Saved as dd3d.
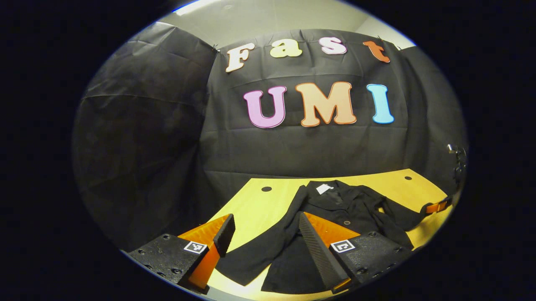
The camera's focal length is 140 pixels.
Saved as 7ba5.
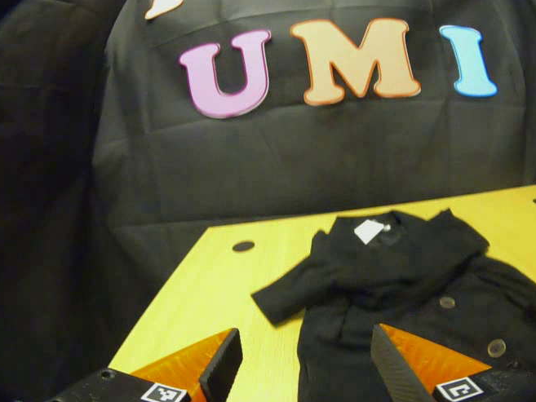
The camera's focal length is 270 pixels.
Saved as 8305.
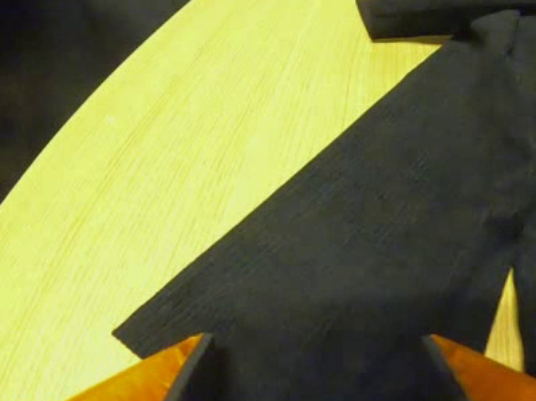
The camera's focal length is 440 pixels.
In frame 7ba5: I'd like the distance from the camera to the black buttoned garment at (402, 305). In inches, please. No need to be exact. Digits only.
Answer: 10
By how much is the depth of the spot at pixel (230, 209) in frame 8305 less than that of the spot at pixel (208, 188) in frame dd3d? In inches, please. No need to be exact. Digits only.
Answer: 29
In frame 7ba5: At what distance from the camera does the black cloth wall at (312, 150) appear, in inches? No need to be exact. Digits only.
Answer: 26
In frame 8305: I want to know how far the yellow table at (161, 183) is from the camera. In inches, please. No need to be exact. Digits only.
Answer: 8
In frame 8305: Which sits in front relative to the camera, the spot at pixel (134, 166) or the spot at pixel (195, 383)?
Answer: spot at pixel (195, 383)
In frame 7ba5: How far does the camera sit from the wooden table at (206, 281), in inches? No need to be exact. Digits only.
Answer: 16
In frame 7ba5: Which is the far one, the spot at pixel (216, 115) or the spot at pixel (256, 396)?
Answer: spot at pixel (216, 115)
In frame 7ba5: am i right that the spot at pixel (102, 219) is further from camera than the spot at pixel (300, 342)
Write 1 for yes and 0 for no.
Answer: 1
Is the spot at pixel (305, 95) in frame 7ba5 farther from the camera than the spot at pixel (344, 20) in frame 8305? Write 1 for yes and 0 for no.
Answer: 1
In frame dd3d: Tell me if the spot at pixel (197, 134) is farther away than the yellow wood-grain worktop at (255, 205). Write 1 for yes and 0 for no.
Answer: 1
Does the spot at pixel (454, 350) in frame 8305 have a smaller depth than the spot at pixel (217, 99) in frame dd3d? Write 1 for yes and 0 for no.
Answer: 1
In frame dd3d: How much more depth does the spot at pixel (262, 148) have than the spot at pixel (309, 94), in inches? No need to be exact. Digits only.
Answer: 7
